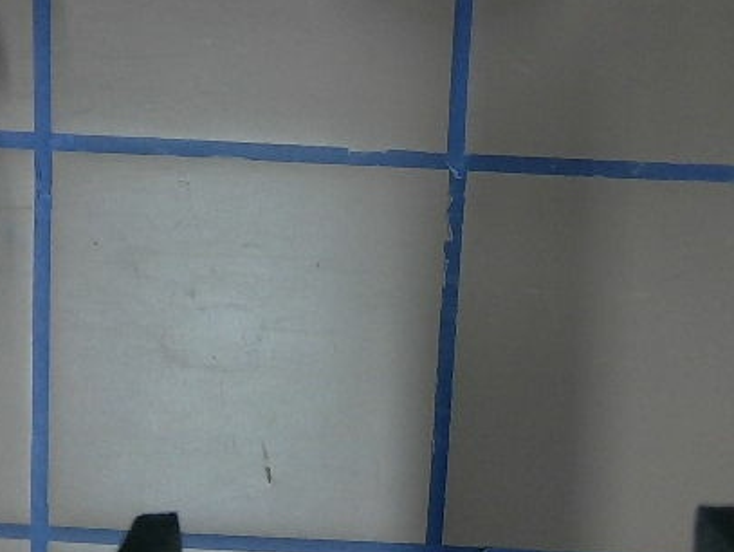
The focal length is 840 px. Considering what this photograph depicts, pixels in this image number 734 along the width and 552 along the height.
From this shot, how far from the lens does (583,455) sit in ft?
1.68

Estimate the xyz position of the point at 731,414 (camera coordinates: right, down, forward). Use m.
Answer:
(0.218, 0.083, 0.507)

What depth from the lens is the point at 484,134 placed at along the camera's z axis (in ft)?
1.57

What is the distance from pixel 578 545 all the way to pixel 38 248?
37.0cm

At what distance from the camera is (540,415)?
50.8cm

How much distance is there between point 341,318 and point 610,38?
0.732ft

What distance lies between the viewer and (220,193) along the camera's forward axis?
1.587 ft

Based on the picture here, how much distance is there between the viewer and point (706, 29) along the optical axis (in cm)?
46.7

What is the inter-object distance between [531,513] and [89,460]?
0.27m

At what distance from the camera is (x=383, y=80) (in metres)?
0.47

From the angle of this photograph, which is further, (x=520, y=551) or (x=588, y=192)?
(x=520, y=551)

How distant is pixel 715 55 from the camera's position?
47.0cm

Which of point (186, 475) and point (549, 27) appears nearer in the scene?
point (549, 27)

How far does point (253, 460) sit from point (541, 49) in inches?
11.67

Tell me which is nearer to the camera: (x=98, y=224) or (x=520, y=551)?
(x=98, y=224)

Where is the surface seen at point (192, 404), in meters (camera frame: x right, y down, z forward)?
(-0.105, 0.077, 0.506)

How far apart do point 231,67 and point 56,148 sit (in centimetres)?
11.2

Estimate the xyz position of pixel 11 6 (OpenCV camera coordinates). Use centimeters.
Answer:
(-20.1, -15.2, 46.4)

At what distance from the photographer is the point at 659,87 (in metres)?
0.47

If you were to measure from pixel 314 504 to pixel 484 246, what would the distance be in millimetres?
188

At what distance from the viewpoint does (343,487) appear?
1.692 ft
